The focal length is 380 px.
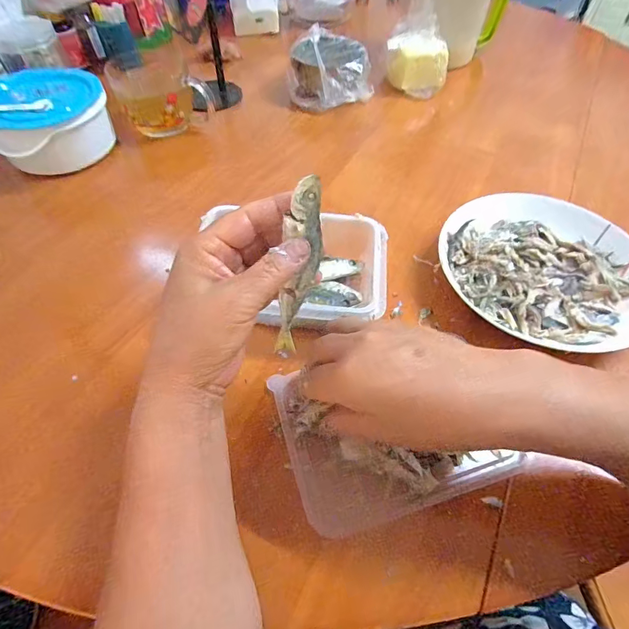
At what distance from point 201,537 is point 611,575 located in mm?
593

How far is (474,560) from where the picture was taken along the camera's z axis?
266mm

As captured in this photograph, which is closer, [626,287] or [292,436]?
[292,436]

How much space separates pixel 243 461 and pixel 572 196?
0.516 metres

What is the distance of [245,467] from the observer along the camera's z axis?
0.965ft

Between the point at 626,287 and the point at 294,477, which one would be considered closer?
the point at 294,477

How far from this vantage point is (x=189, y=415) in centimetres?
22.2

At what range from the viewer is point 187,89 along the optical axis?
0.533 metres

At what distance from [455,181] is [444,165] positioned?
4.0 cm

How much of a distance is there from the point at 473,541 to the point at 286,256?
0.787 ft

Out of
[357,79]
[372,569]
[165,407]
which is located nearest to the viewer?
[165,407]

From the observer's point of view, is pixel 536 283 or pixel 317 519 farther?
pixel 536 283

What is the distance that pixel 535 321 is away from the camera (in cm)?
35.5

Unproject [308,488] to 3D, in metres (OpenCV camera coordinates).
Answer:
(-0.004, 0.129, 0.284)

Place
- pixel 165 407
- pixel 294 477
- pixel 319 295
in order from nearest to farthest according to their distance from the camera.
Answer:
pixel 165 407
pixel 294 477
pixel 319 295

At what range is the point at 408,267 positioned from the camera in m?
0.419

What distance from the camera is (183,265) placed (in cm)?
22.6

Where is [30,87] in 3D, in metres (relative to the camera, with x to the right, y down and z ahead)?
(-0.366, -0.292, 0.492)

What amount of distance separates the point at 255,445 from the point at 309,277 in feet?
0.484

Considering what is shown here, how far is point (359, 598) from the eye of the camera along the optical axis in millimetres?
250

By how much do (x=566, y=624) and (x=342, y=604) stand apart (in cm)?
27.2

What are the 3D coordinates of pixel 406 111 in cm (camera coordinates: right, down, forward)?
(15.3, -33.9, 63.8)

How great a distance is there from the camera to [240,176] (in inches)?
20.57
